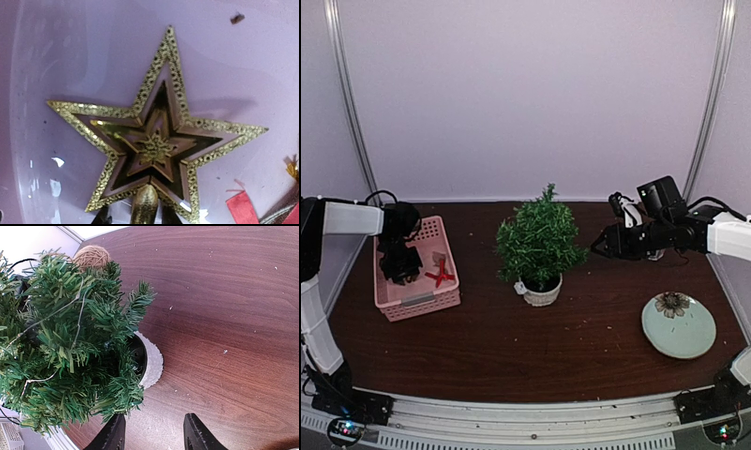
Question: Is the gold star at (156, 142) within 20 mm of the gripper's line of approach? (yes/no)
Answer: No

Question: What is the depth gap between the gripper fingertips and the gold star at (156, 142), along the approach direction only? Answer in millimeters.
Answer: 7

